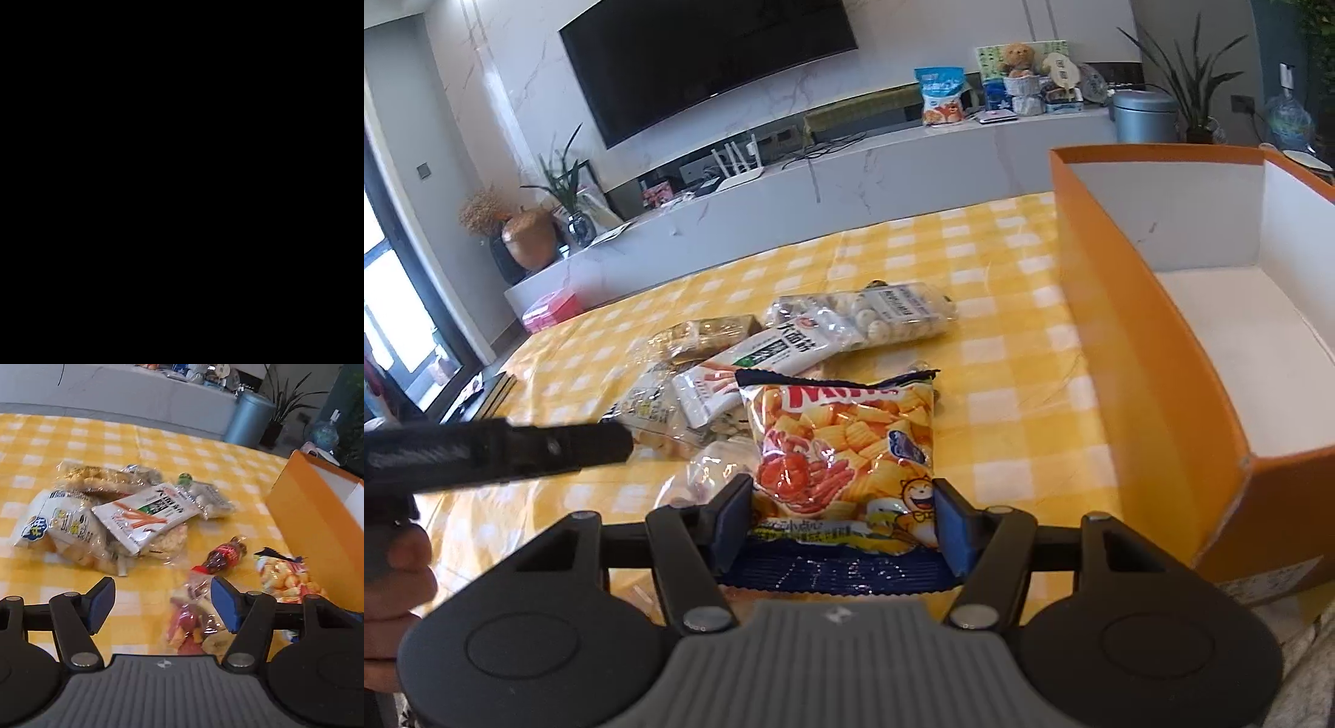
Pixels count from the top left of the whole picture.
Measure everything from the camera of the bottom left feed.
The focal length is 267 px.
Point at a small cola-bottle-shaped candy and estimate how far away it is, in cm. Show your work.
Location: (224, 557)
Opposite edges: (214, 548), (226, 570)
Span in the image = √((226 − 214)² + (570 − 548)²) = 25 px
Physical span ≈ 2.7 cm
Distance from the camera = focal length × physical span / span in the image = 267 × 2.7 / 25 = 28.8 cm
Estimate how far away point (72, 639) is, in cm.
6.7
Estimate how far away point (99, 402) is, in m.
1.478
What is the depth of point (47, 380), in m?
1.296
